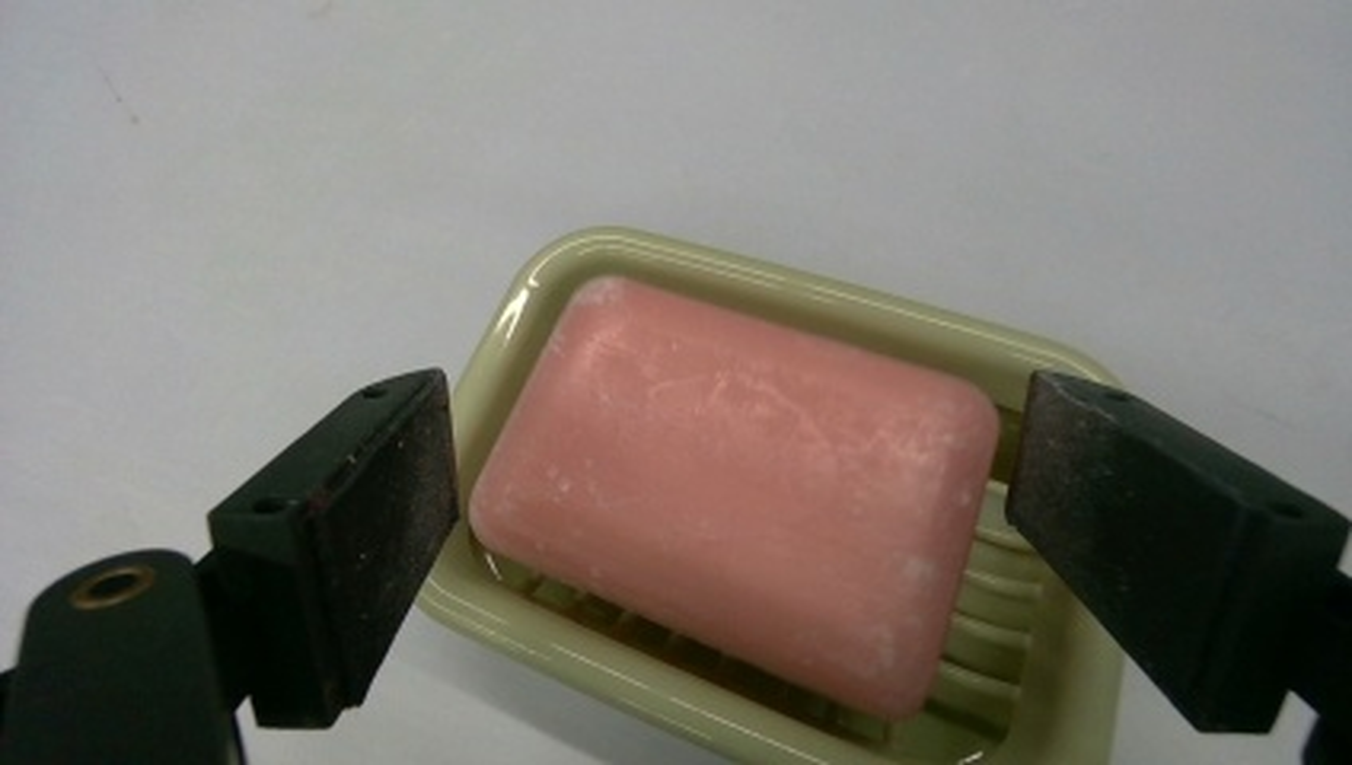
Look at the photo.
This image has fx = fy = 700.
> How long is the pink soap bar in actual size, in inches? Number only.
3.0
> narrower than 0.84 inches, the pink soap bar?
nope
